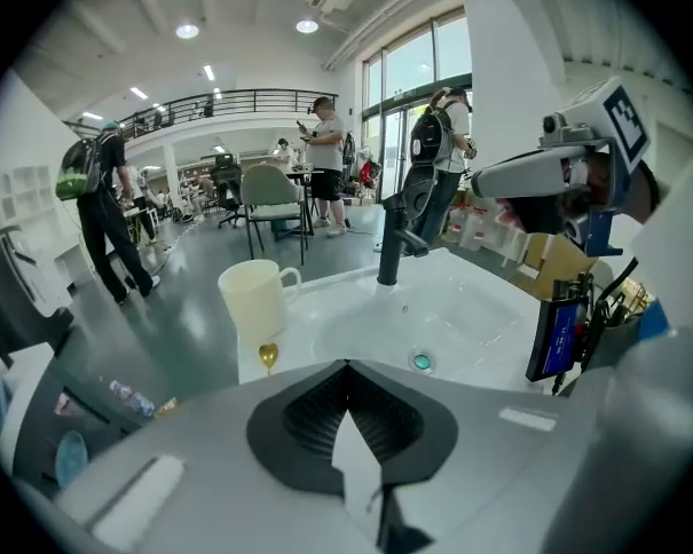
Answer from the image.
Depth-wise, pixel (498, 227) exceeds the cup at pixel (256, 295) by 1.52 meters.
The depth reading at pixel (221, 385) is 0.59 meters.
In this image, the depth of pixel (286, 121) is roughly 3.87 meters.
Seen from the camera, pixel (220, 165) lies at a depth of 1.98 meters.
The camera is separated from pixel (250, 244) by 1.35 meters.
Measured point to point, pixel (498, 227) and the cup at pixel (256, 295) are 2.61 meters apart.
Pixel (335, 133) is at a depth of 1.49 meters.
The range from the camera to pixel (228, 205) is 2.37 meters.
